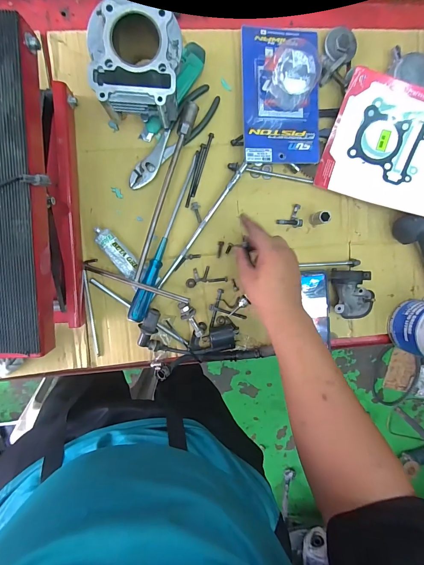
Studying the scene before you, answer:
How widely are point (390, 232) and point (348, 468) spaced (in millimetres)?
406

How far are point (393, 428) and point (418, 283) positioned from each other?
46.57 inches

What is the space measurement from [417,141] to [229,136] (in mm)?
318

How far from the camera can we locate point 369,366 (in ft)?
4.33

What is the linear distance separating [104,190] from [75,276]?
0.483 ft

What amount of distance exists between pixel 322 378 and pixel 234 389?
3.281 ft

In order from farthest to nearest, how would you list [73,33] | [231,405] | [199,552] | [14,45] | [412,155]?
[231,405] → [412,155] → [73,33] → [14,45] → [199,552]

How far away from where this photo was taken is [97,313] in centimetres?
48.4

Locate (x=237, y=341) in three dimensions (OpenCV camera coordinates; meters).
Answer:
(0.046, 0.105, 0.504)

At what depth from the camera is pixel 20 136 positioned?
29.7 cm

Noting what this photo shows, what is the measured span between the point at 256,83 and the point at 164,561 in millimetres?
569

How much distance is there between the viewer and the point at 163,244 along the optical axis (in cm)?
46.6

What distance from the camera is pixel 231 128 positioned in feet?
1.57

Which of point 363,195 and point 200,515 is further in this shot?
point 363,195

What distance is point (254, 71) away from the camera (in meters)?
0.45

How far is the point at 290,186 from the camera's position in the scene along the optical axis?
491 mm

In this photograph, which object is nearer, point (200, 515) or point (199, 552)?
point (199, 552)

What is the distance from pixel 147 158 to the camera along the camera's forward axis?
0.46 metres

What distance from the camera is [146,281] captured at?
0.46 metres

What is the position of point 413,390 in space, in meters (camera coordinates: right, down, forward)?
(0.971, 0.519, 1.363)

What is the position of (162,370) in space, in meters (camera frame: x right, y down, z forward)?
(-0.077, 0.136, 0.437)

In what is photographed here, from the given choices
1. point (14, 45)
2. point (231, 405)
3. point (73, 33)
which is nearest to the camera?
point (14, 45)

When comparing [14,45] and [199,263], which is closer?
[14,45]
